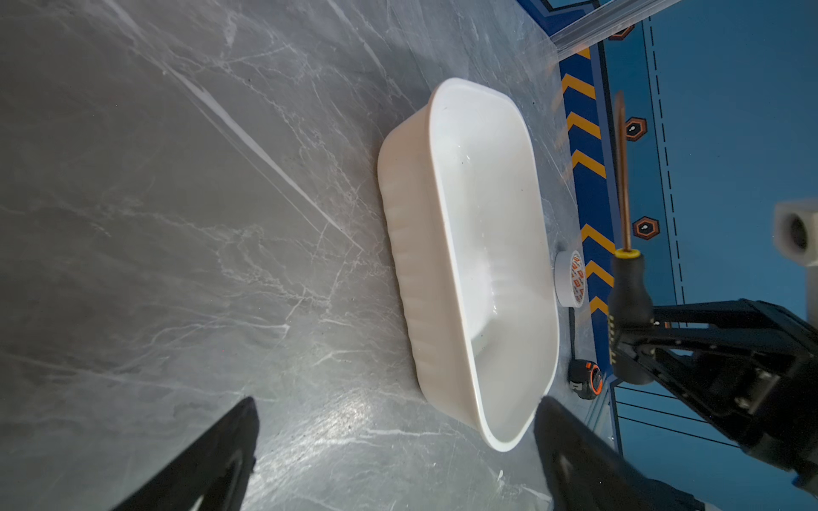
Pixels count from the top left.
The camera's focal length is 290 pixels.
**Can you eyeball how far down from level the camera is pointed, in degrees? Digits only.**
44

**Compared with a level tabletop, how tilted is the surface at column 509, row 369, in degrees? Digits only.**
79

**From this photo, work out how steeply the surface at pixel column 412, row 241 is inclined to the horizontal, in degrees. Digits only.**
83

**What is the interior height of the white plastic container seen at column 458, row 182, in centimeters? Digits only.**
6.4

